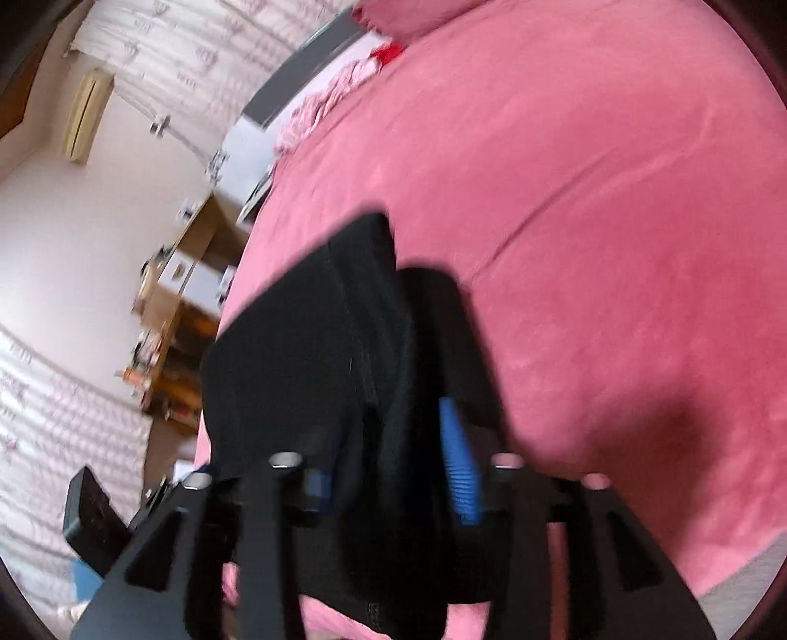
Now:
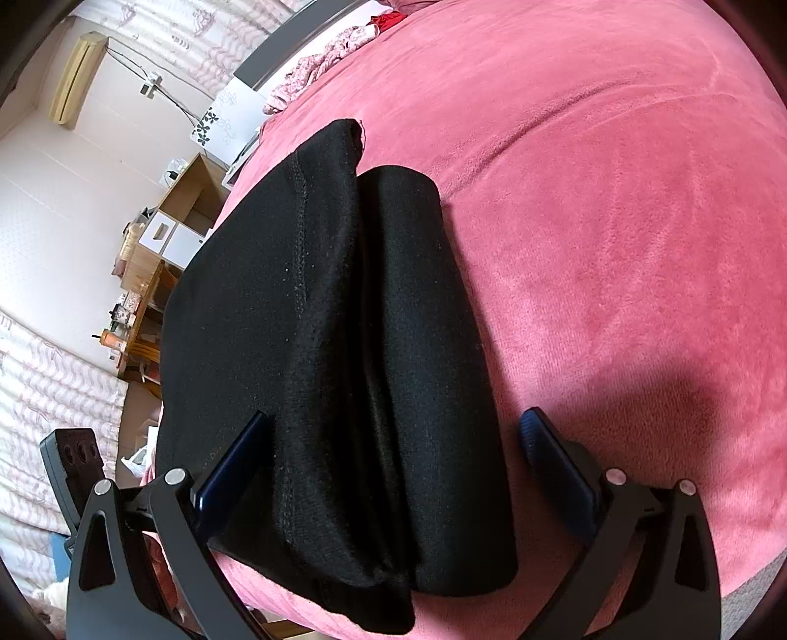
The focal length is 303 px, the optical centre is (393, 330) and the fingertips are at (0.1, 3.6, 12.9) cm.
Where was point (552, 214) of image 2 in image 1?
[555, 302]
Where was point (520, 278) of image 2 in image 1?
[529, 359]
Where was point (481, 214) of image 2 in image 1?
[497, 301]
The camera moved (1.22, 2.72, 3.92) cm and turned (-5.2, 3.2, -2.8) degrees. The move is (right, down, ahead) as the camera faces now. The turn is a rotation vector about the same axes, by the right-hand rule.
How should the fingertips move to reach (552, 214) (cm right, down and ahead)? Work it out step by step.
In image 1: (555, 302)
Lens distortion: too large to triangulate
Depth by eye ≈ 11.7 cm
Right of the camera ≈ 7.2 cm
Down from the camera ≈ -5.3 cm
From the fingertips = (right, down, depth) - fingertips = (7.2, -5.3, 11.7) - (0.1, 3.6, 12.9) = (7.1, -8.9, -1.2) cm
Between the fingers? no
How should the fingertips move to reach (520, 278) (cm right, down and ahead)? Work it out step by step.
In image 1: (529, 359)
Lens distortion: too large to triangulate
Depth by eye ≈ 11.8 cm
Right of the camera ≈ 5.3 cm
Down from the camera ≈ -2.1 cm
From the fingertips = (right, down, depth) - fingertips = (5.3, -2.1, 11.8) - (0.1, 3.6, 12.9) = (5.2, -5.7, -1.1) cm
Between the fingers? no
